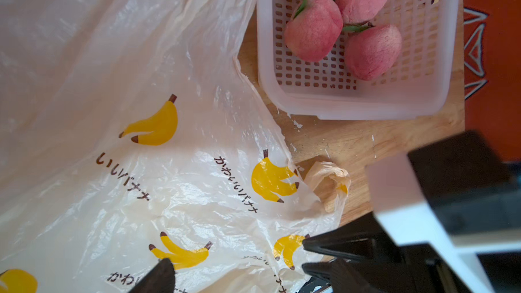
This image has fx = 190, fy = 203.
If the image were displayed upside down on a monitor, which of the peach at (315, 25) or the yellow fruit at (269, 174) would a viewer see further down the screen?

the peach

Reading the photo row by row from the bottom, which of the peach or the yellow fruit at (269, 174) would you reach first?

the yellow fruit

